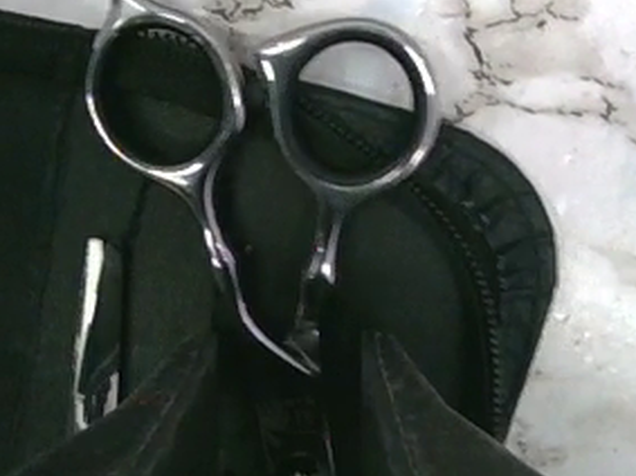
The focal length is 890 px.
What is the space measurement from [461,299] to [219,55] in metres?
0.057

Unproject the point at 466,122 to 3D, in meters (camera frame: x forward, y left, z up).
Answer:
(0.146, -0.024, 0.019)

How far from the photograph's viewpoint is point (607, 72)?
0.141 meters

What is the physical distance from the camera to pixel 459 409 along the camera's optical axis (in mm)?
154

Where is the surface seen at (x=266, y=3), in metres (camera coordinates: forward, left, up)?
(0.143, 0.008, 0.038)

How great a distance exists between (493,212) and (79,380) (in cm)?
7.8

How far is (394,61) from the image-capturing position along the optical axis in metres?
0.143

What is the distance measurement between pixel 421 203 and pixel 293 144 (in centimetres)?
2.3

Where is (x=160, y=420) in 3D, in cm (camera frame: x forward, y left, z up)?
(10.2, 1.8, -2.1)

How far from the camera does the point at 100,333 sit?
155 millimetres

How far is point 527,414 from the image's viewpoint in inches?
6.25

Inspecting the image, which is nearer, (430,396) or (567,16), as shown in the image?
(430,396)

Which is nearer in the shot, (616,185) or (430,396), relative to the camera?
(430,396)

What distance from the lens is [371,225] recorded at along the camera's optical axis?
147mm

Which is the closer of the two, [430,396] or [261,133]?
[430,396]

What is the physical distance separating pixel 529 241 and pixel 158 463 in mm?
79

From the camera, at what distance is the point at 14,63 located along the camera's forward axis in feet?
0.479

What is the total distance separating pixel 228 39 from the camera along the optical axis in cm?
14.4

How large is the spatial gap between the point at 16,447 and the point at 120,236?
0.046 m

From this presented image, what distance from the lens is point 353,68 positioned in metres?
0.144
